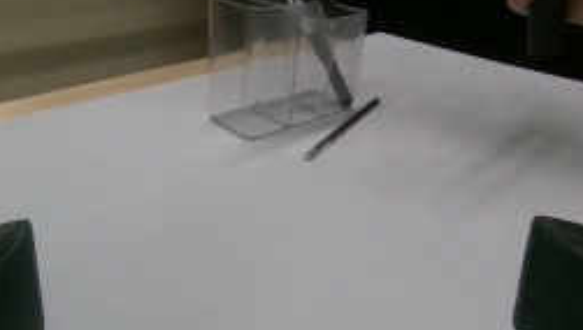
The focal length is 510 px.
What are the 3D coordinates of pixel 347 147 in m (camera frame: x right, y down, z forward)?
(0.042, -0.013, 0.404)

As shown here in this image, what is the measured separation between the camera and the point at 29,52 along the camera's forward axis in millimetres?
1452

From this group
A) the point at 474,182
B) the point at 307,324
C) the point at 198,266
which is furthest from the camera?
the point at 474,182

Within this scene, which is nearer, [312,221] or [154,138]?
[312,221]

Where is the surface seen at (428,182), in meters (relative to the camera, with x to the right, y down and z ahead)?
(0.094, 0.013, 0.366)

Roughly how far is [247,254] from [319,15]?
0.208 m

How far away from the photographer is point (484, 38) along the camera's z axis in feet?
3.530

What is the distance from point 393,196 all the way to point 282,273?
115 millimetres

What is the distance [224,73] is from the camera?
401 mm

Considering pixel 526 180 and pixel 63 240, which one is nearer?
pixel 63 240

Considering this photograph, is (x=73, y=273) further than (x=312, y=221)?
No

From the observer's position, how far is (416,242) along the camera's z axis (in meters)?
0.299

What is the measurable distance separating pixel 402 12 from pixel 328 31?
34.78 inches

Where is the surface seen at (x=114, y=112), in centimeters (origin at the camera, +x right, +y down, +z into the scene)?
(-15.4, -4.6, 42.8)

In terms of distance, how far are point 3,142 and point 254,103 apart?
7.64 inches

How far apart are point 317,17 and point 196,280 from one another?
233 millimetres

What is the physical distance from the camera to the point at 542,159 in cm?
41.5

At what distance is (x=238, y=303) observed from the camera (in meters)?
0.239

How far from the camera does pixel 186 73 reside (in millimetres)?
597

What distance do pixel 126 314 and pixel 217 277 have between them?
0.050 meters

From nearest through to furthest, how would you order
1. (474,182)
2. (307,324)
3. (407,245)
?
(307,324)
(407,245)
(474,182)

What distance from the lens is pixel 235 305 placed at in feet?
0.779

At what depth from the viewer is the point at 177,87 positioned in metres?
0.492
